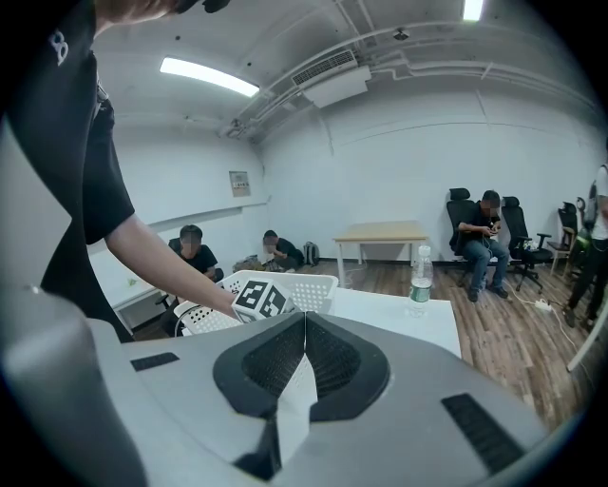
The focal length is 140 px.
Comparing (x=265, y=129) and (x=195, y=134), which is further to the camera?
(x=265, y=129)

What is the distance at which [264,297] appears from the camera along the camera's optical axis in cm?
21.9

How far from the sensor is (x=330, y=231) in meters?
2.78

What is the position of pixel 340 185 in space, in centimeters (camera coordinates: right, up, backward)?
(63.9, 100.6, -241.4)

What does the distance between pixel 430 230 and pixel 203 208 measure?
3.80 m

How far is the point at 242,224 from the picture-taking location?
2927 mm

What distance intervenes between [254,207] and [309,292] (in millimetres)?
3137

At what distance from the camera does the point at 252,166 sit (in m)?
3.01

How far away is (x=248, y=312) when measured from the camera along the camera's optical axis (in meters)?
0.20

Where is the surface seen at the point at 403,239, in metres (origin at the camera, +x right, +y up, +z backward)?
(0.982, 0.037, -1.272)

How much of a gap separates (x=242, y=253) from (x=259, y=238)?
0.55m

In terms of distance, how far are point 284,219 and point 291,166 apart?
45.52 inches

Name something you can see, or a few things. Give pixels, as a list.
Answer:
- clear water bottle (418, 271)

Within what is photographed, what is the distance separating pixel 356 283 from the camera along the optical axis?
6.473 feet

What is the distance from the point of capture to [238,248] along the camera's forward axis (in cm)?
286.0

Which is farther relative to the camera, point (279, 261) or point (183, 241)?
point (279, 261)

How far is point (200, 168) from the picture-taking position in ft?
6.96

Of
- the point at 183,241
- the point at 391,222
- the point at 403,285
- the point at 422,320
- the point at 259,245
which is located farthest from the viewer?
the point at 259,245
